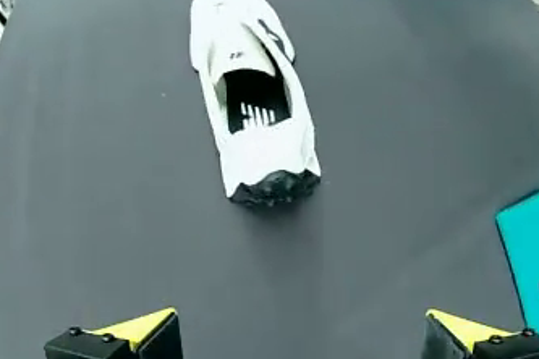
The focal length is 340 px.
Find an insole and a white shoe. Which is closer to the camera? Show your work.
Insole: at (258, 102), depth ≈ 31.9 cm
White shoe: at (240, 46), depth ≈ 27.7 cm
Depths: 27.7 < 31.9
Closer to the camera: white shoe
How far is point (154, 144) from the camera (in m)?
0.343
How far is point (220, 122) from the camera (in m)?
0.275
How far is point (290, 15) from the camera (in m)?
0.401
